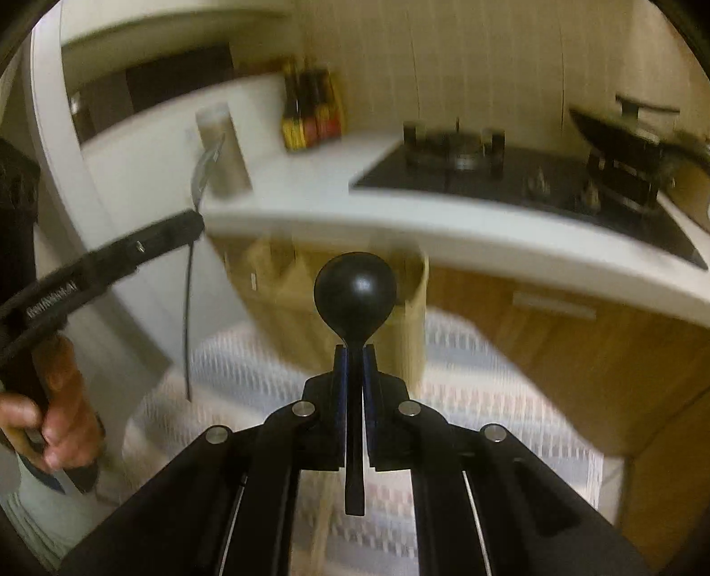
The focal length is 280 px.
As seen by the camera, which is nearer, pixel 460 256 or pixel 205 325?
pixel 460 256

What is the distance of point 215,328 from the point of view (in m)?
0.646

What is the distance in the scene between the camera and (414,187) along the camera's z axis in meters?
0.412

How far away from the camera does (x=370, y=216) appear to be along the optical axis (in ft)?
1.205

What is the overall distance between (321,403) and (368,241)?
12.50 inches

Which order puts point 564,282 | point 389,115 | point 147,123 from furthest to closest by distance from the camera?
point 389,115 → point 147,123 → point 564,282

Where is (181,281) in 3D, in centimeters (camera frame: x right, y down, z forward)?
(-38.8, -1.6, 53.1)

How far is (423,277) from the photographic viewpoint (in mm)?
206

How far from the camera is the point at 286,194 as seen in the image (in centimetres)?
48.0

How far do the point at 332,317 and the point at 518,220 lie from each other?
31.8 centimetres

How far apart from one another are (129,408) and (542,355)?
873 mm

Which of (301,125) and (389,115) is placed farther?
(389,115)

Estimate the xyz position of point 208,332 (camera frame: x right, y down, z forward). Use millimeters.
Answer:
(-371, 112, 624)

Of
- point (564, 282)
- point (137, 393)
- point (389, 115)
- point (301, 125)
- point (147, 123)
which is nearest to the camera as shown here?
point (564, 282)

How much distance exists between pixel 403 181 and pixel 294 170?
0.944ft

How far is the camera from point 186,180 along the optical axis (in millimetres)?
485

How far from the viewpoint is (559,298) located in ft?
1.012

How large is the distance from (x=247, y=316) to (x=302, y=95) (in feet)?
2.142

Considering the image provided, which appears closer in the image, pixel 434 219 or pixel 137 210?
pixel 434 219

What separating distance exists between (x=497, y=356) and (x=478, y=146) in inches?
17.09

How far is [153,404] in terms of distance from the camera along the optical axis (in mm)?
320

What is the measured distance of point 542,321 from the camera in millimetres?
354

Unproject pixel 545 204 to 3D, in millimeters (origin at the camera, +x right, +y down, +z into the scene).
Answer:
(287, -127, 332)
